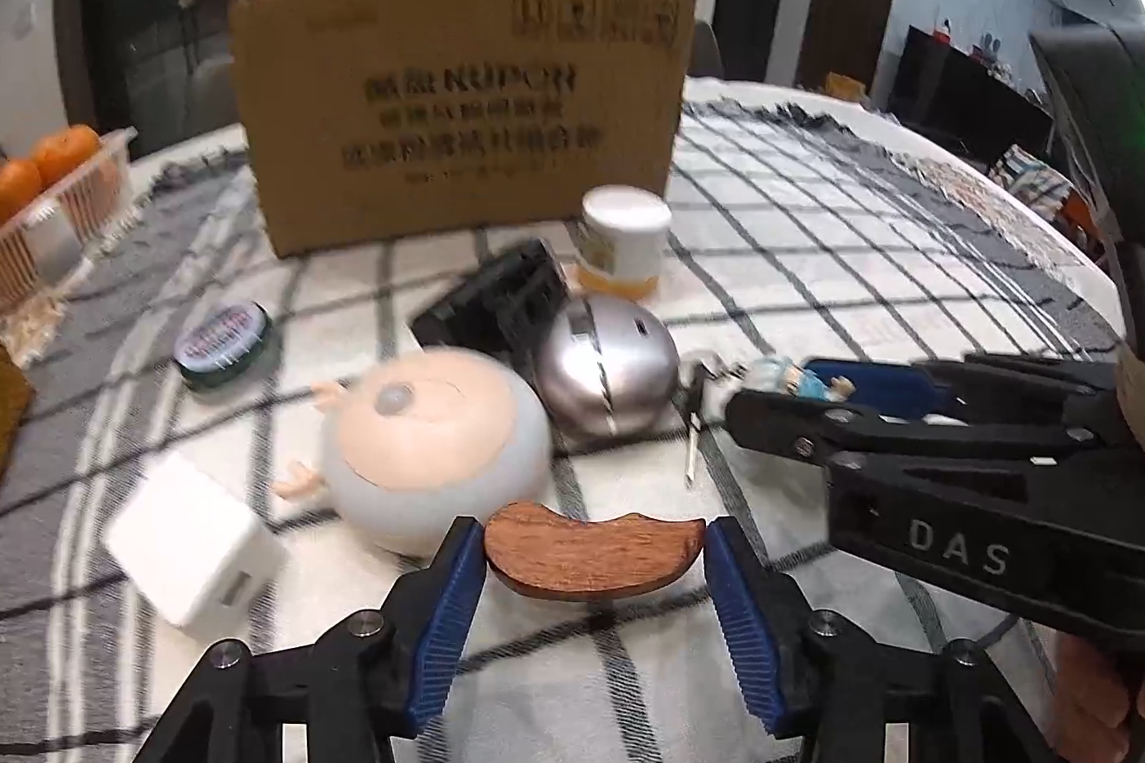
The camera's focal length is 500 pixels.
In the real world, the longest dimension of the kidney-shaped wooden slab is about 4.9 cm.
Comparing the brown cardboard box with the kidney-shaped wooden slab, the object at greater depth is the brown cardboard box.
